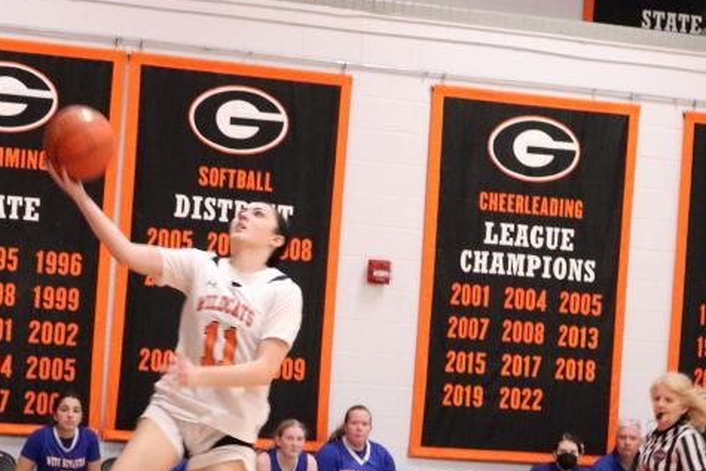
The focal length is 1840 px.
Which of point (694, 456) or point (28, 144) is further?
point (28, 144)

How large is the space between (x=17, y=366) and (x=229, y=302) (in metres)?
5.84

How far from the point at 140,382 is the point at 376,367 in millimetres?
1640

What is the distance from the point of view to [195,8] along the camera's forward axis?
12.3 metres

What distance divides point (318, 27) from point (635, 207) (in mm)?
2647

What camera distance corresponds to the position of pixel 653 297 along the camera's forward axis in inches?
520

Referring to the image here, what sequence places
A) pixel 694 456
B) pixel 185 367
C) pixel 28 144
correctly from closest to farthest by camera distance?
pixel 185 367
pixel 694 456
pixel 28 144

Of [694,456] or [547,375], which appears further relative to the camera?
[547,375]

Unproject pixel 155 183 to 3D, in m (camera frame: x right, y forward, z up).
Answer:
(-1.32, 12.25, 0.35)

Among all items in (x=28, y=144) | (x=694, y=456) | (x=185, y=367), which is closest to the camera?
(x=185, y=367)

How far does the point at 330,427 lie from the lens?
41.0 ft

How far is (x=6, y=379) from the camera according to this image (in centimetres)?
1192

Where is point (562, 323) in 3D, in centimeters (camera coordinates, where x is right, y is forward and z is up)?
(148, 1299, -62)

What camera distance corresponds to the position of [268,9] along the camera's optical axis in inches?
491

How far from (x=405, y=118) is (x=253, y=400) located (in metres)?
6.48

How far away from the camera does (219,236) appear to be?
12358 millimetres

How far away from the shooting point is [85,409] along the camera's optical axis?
12063mm

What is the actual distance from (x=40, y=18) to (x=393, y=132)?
99.5 inches

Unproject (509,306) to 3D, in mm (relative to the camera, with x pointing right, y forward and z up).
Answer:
(1094, 12884, -500)

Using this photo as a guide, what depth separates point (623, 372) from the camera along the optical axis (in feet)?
43.0

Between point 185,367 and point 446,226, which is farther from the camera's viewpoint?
point 446,226

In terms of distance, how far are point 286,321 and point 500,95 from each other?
672 centimetres

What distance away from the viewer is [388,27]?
12.7m
